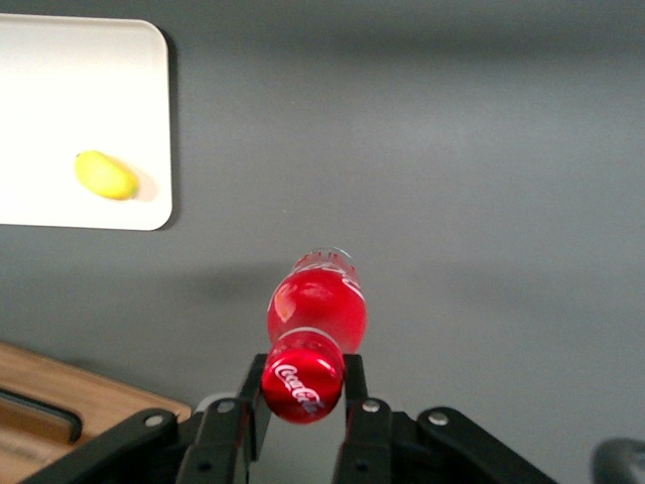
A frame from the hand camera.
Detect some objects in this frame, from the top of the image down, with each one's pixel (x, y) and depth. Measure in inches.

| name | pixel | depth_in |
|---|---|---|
| white tray | [70, 86] | 19.9 |
| yellow mango | [104, 174] | 19.0 |

